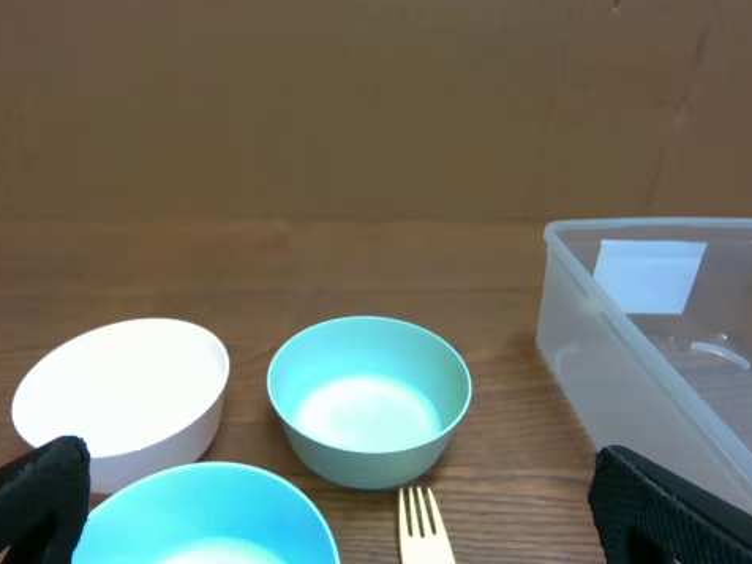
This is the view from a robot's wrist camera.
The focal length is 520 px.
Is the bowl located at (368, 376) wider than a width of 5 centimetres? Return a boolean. true
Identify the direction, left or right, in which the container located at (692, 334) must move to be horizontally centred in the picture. left
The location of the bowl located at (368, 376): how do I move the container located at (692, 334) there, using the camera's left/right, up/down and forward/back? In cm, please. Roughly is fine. left: 26 centimetres, then down: 2 centimetres, then back: 5 centimetres
